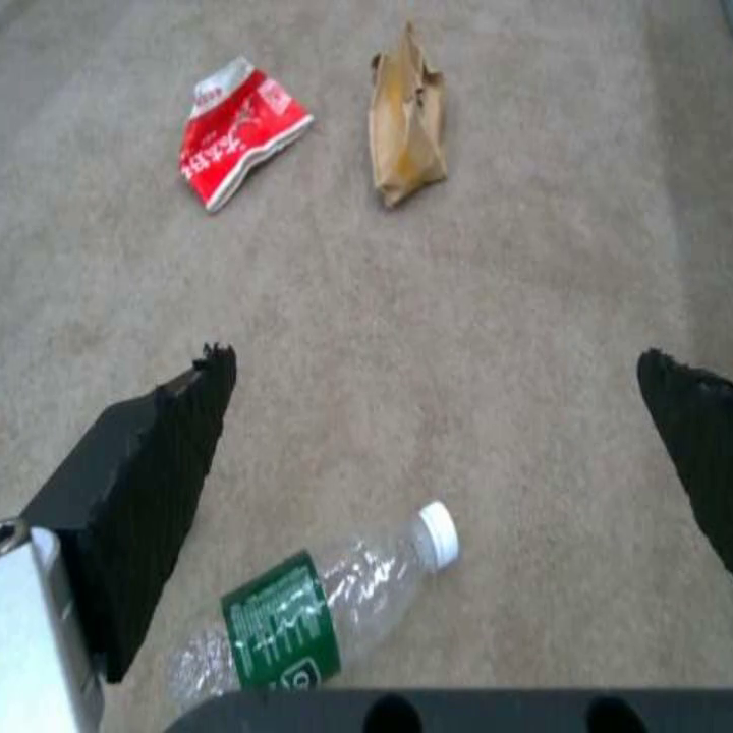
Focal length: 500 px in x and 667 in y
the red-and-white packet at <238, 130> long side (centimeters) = 15.0
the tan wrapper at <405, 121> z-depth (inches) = 20.2
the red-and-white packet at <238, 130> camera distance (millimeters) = 577
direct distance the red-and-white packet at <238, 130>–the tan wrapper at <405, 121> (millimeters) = 204
